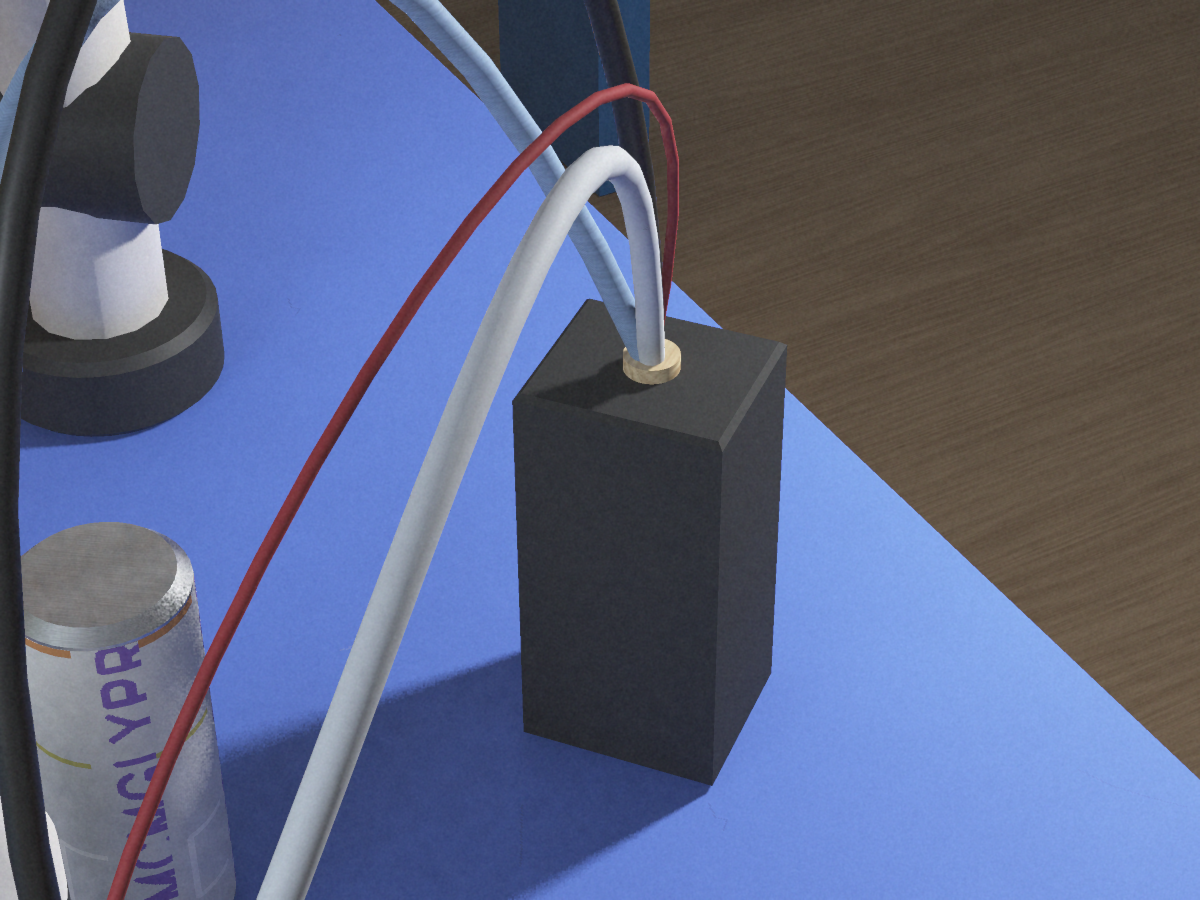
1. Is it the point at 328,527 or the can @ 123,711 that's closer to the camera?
the can @ 123,711
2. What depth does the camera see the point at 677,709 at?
around 800 mm
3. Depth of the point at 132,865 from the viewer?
around 485 mm
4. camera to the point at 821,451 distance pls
around 957 mm
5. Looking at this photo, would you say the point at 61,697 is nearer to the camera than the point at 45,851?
no
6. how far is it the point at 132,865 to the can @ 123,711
around 214 mm
